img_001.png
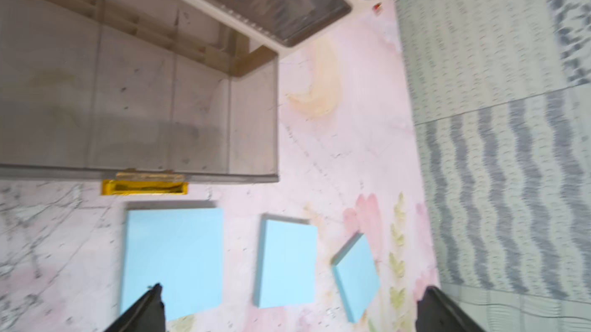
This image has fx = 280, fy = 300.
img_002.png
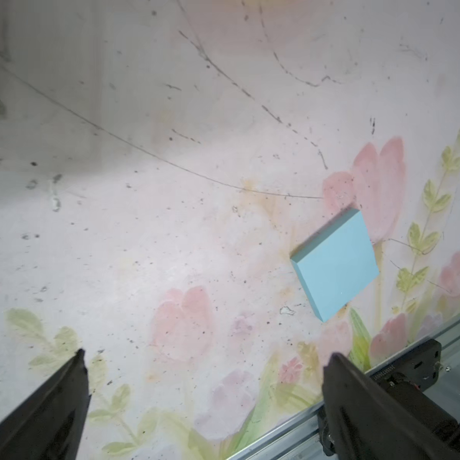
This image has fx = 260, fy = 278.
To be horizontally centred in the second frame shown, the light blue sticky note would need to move left.
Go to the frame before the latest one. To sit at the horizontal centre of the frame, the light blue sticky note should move right.
